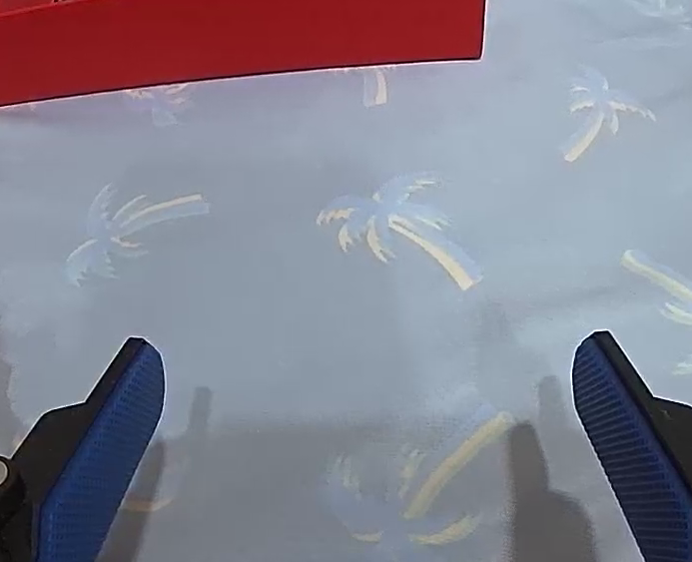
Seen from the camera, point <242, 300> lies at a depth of 176mm.
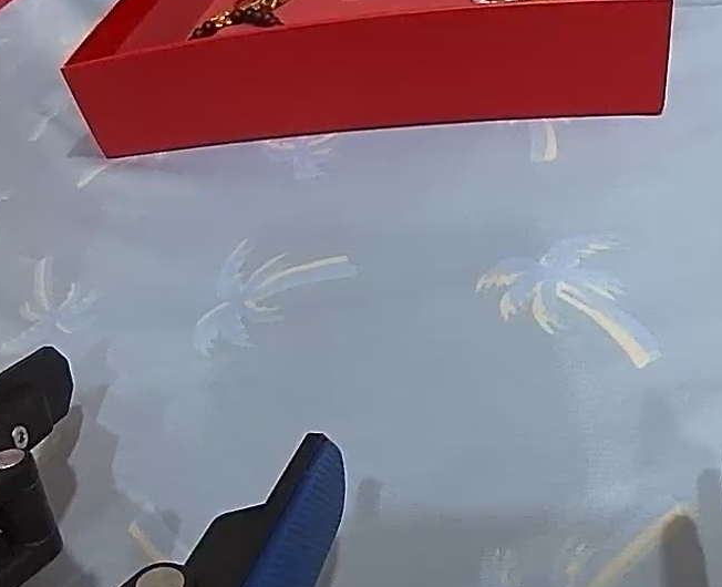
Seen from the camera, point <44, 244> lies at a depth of 256mm.
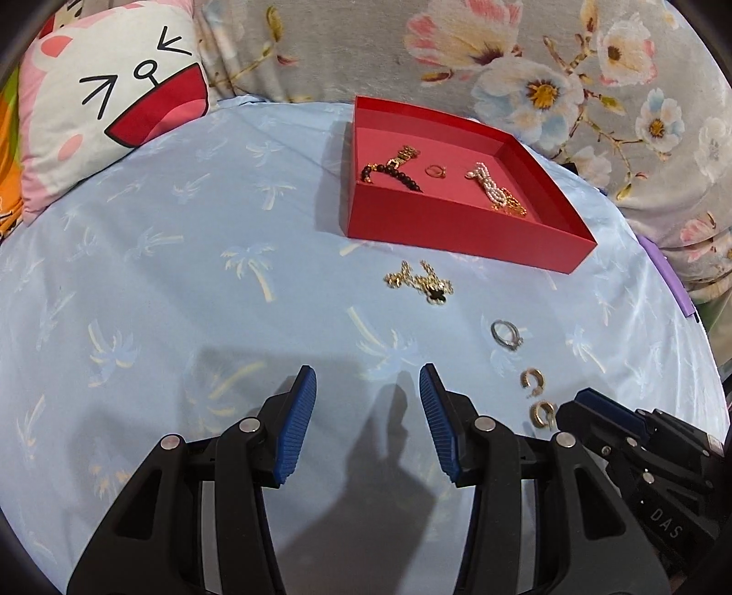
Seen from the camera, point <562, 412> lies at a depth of 115mm.
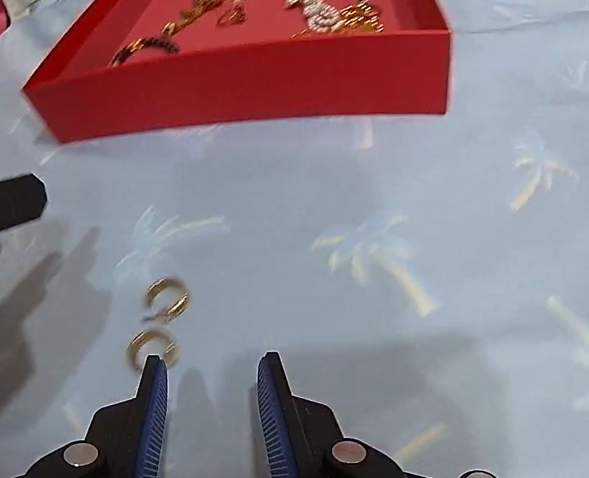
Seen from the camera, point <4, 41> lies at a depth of 407mm.
